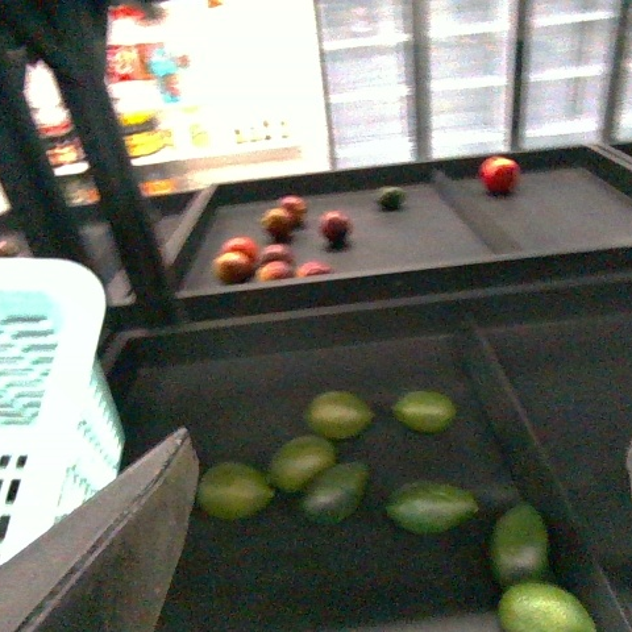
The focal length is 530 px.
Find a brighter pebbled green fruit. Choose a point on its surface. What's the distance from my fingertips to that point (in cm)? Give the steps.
Where the fingertips would meet: pixel (396, 440), depth ~ 10.0 cm
Brighter pebbled green fruit: pixel (424, 507), depth ~ 56.5 cm
Forward = object depth - fingertip depth = 56.5 - 10.0 = 46.5 cm
Right of the fingertips ~ 6.6 cm
Down from the fingertips ~ 17.8 cm
Total distance = sqrt(forward**2 + right**2 + down**2) = sqrt(46.5**2 + 6.6**2 + 17.8**2) = 50.2 cm
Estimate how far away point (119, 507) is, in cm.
7.7
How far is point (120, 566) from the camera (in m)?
0.08
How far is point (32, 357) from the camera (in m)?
0.36
